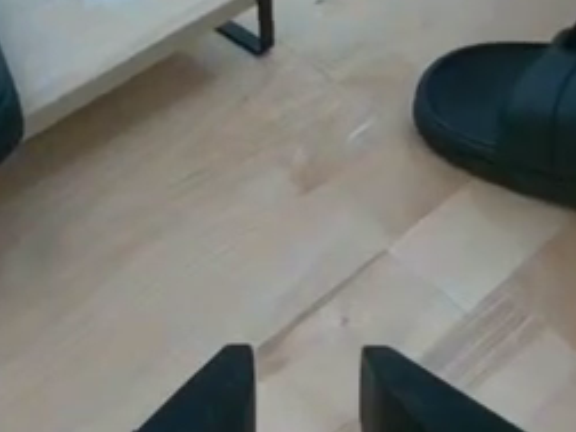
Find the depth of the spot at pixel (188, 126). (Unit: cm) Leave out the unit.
38.5
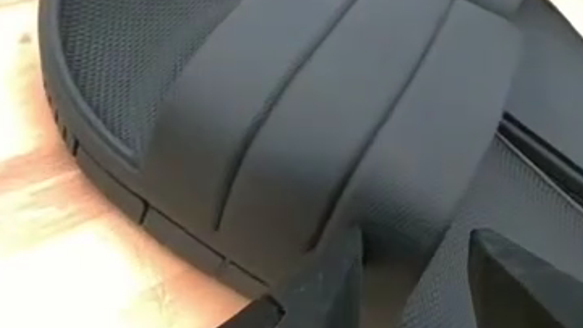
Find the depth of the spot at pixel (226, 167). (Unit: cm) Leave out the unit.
11.3
